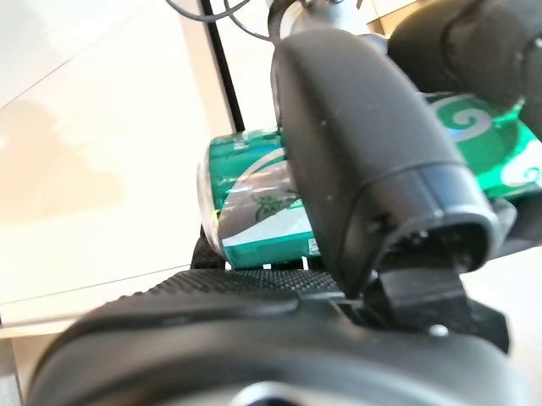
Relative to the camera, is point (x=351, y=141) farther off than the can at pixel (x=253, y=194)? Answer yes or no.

No

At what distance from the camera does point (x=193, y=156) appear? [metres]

Estimated at 0.377 m.

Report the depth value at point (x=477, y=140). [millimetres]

80 mm, roughly.

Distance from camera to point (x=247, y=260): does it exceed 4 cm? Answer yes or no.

Yes

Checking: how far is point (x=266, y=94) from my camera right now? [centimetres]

I'd estimate 32.6 cm.

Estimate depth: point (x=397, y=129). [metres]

The camera is 0.047 m from point (x=397, y=129).

